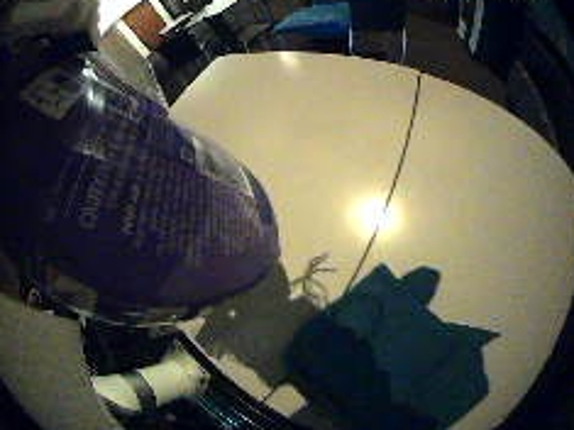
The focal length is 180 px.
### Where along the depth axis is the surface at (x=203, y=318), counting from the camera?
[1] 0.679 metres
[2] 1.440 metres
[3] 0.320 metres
[3]

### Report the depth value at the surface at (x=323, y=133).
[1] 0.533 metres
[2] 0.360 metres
[2]

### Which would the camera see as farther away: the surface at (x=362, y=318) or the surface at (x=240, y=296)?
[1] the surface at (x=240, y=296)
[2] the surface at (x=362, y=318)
[1]

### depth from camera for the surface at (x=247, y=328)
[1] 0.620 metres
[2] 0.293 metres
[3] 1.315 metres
[2]

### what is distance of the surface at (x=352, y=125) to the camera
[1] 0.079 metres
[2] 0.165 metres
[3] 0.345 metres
[3]

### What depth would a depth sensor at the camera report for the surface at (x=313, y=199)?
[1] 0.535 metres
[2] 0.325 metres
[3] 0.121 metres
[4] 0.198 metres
[2]

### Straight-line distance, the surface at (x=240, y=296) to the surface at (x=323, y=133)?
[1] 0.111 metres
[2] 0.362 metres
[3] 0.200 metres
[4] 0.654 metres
[2]

